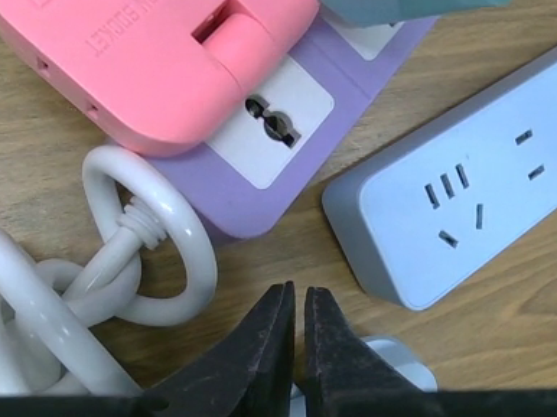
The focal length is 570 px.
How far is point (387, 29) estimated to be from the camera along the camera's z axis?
0.520 ft

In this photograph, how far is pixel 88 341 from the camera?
116 mm

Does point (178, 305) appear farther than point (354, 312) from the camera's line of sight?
No

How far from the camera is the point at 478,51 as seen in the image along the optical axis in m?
0.212

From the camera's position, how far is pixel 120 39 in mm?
119

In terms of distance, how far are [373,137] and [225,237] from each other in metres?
0.075

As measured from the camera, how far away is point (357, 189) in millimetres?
154

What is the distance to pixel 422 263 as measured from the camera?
16.1cm

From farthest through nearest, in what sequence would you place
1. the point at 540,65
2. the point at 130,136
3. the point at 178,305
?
the point at 540,65
the point at 178,305
the point at 130,136

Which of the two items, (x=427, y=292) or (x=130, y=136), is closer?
(x=130, y=136)

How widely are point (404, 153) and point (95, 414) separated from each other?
0.138 m

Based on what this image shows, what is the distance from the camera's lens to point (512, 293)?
8.09 inches

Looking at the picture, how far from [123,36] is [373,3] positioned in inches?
2.15

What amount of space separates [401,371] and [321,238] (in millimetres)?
50

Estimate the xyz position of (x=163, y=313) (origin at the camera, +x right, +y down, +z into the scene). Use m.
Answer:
(-0.029, 0.027, 0.145)

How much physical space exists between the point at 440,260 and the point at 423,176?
0.084 feet

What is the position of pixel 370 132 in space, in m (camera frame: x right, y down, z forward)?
(0.032, -0.026, 0.193)

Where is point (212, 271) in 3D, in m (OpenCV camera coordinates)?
(-0.015, 0.015, 0.133)

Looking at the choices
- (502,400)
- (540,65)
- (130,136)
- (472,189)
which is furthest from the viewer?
(540,65)

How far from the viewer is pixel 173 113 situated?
12.1 cm

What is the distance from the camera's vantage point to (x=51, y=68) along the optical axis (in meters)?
0.119

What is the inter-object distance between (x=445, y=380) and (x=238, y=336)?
11.5cm

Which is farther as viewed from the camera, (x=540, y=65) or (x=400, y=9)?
(x=540, y=65)
